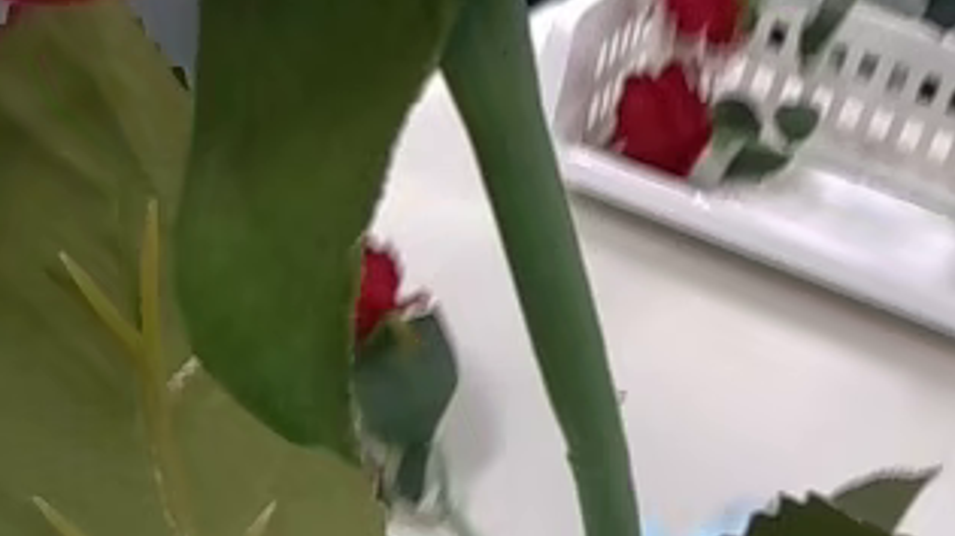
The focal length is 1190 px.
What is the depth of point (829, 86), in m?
0.939
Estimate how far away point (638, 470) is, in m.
0.564
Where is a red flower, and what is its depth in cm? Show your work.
Location: (665, 122)
Edge pixels: (621, 105), (712, 128)
Apparent size = √((712 - 621)² + (128 - 105)²) = 94 px
Actual size ≈ 6.2 cm
Depth = focal length · actual size / apparent size = 1190 · 6.2 / 94 = 78.5 cm
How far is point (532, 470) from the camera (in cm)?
54.6
